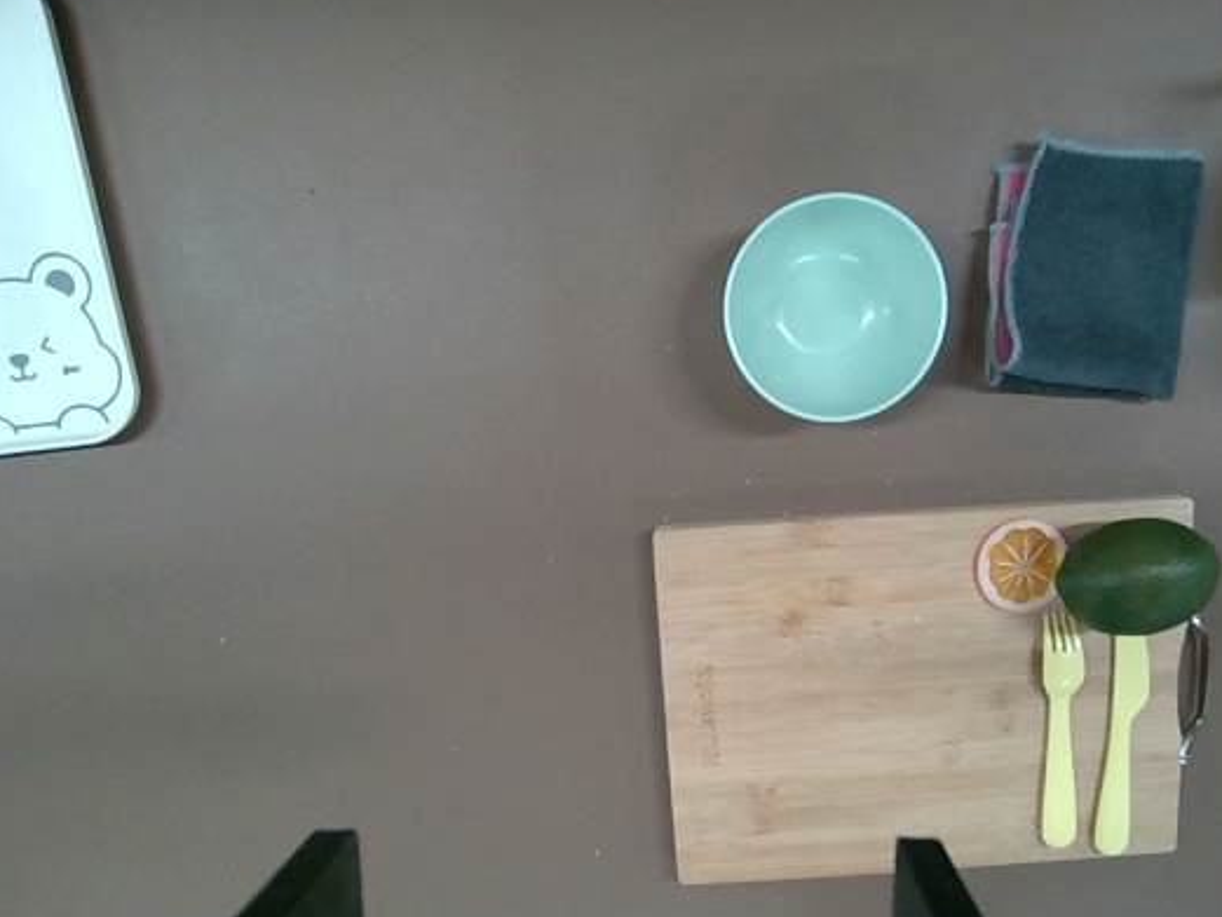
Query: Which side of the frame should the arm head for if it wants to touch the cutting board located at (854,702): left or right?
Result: Right
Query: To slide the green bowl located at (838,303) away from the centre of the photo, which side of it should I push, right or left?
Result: Left
